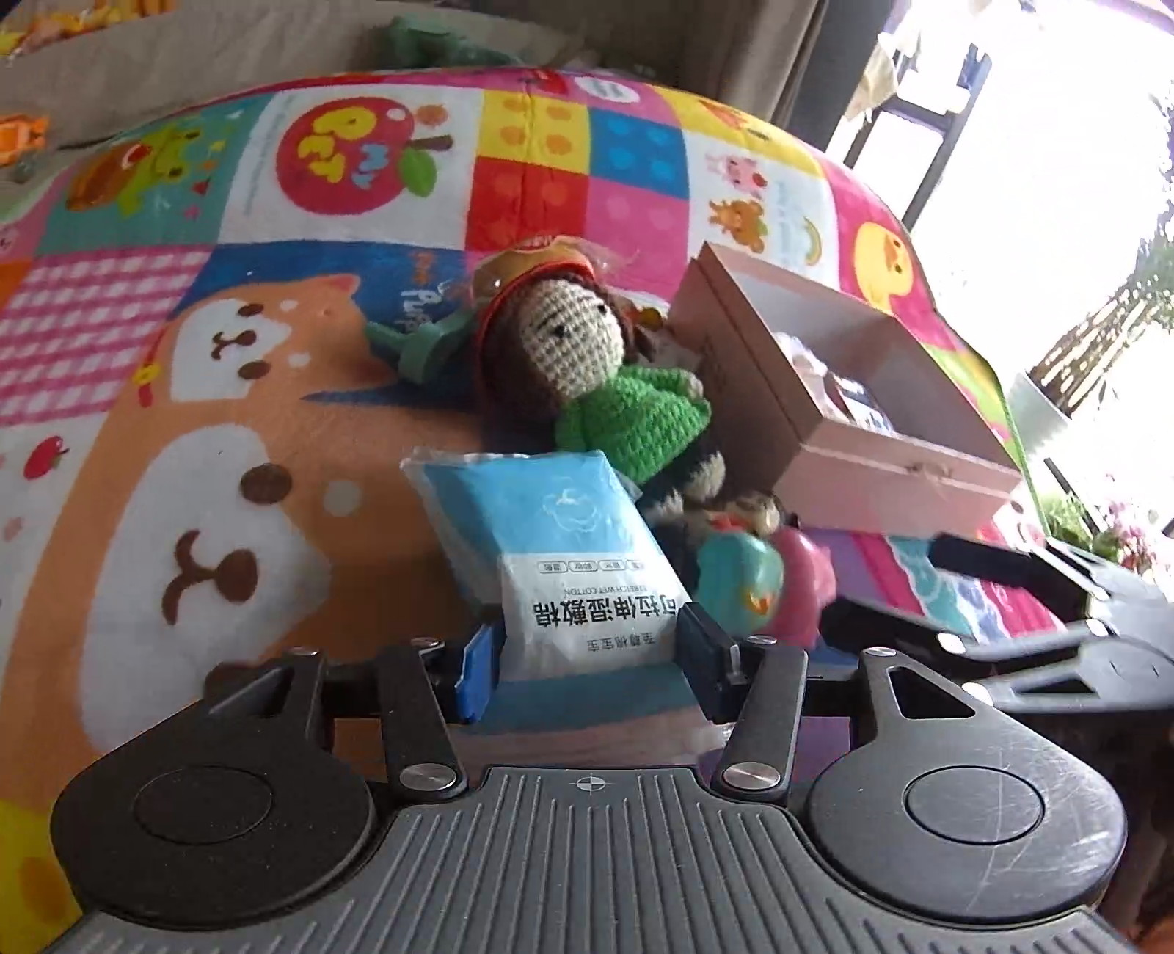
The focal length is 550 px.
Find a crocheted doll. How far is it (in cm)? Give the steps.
Pixel: (556, 346)
Edges: (499, 307), (723, 481)
Apparent size = sqrt((723 - 499)^2 + (481 - 307)^2) = 284 px
Actual size ≈ 12.1 cm
Distance from the camera = focal length * actual size / apparent size = 550 * 12.1 / 284 = 23.4 cm
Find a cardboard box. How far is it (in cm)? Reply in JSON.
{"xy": [939, 475], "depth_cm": 25.5}
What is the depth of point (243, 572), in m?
0.163
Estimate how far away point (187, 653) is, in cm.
13.7
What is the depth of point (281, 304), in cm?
27.4
